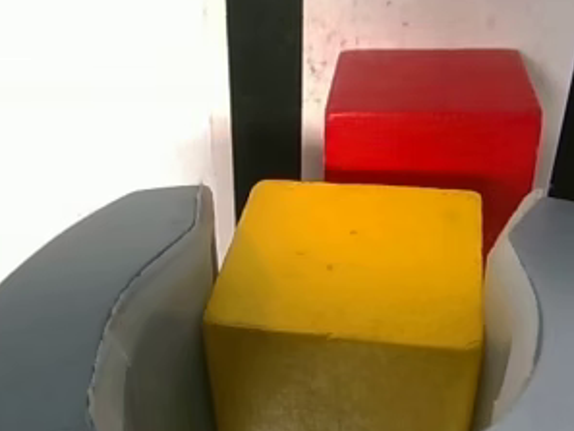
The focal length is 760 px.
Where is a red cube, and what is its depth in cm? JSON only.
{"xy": [431, 118], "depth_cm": 14.1}
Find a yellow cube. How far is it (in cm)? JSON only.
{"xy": [348, 327], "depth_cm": 10.7}
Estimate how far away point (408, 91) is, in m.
0.151
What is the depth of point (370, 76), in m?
0.161
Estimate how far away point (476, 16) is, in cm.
16.7
